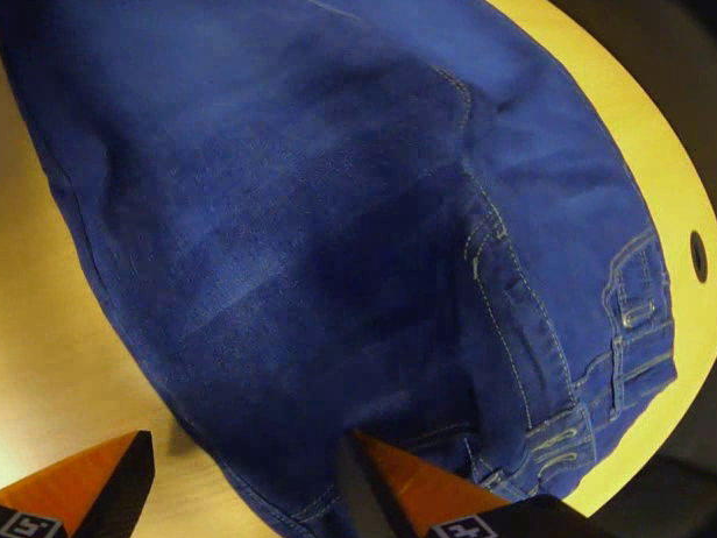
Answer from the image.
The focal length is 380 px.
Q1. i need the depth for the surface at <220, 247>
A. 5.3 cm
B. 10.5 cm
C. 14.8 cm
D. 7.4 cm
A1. C. 14.8 cm

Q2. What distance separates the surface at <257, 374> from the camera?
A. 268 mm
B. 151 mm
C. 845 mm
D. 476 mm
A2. B. 151 mm

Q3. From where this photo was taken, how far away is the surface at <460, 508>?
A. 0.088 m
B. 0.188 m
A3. A. 0.088 m

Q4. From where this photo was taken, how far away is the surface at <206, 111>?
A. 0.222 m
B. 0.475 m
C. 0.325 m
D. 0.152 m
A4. D. 0.152 m

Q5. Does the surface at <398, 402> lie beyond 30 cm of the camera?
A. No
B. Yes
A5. A. No

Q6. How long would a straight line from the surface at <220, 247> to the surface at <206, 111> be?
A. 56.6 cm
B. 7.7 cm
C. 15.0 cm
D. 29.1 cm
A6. B. 7.7 cm

